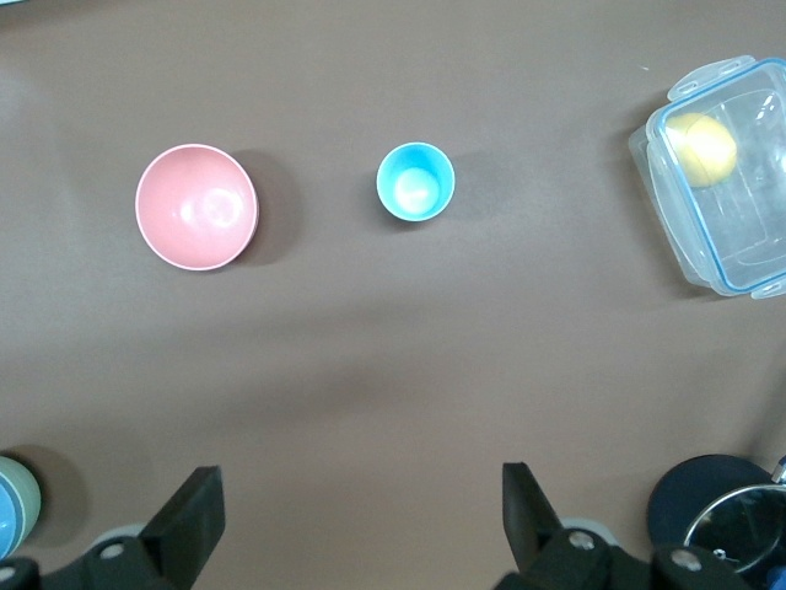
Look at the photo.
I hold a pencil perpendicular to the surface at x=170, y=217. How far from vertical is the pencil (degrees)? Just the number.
40
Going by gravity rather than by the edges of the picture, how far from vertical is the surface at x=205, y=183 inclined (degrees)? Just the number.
66
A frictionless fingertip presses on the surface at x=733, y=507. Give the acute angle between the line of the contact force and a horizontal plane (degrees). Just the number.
63
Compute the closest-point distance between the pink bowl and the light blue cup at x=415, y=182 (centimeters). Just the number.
13
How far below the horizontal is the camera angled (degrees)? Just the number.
83
